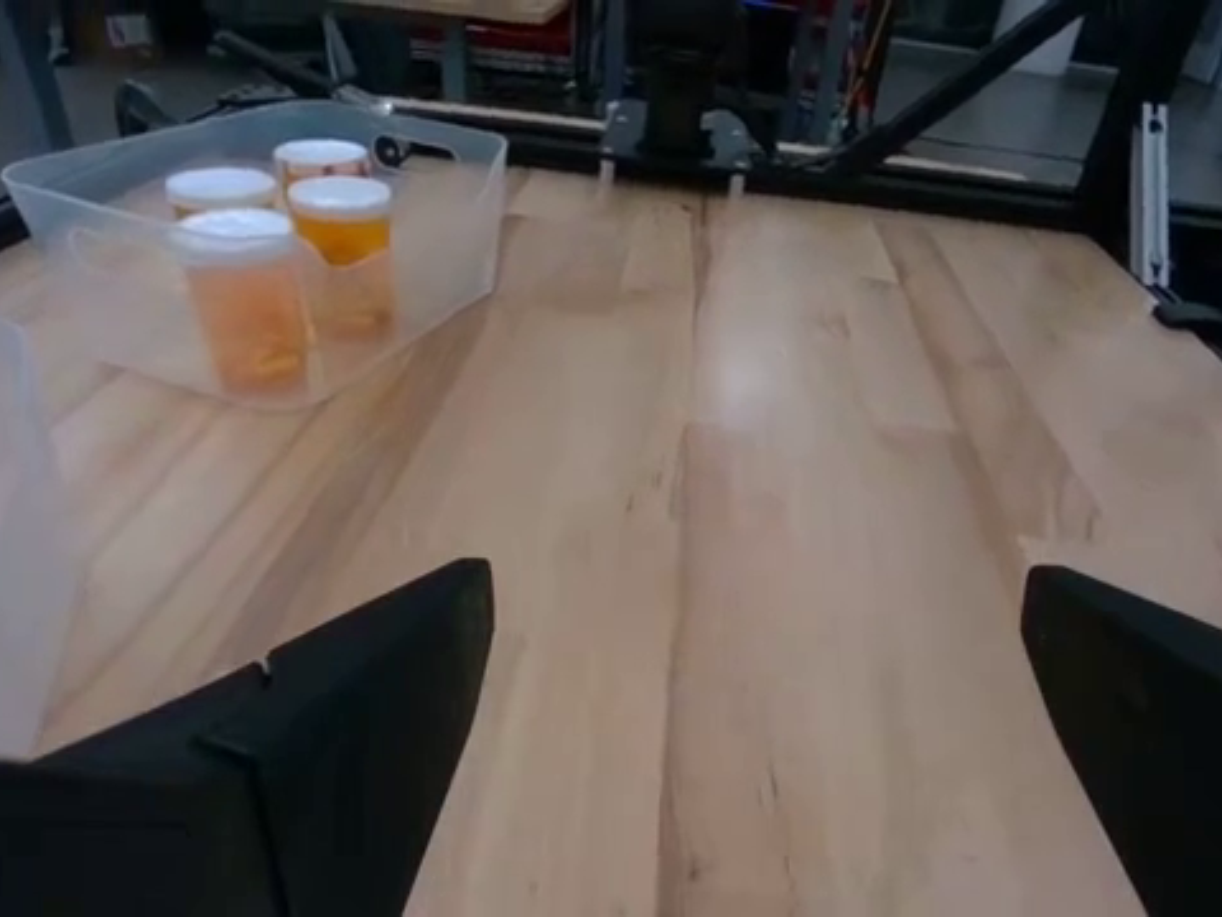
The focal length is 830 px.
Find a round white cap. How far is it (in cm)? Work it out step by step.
Pixel: (222, 238)
Opposite edges: (171, 236), (294, 236)
Size in the image = 294 - 171 = 123 px
Physical size ≈ 4.6 cm
Distance = focal length × physical size / size in the image = 830 × 4.6 / 123 = 31.0 cm
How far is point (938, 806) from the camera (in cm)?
23.8
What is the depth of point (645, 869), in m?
0.213
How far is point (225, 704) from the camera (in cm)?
6.7
